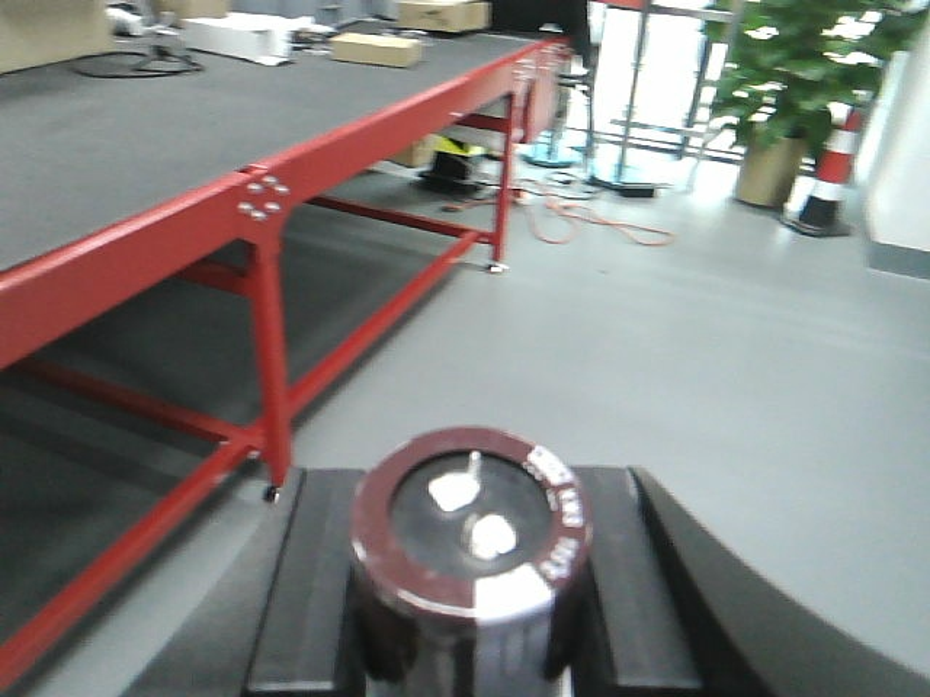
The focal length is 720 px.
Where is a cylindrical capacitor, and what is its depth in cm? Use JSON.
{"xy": [472, 523], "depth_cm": 9.0}
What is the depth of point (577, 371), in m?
2.095
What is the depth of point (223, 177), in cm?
120.6
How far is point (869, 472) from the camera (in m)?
1.776
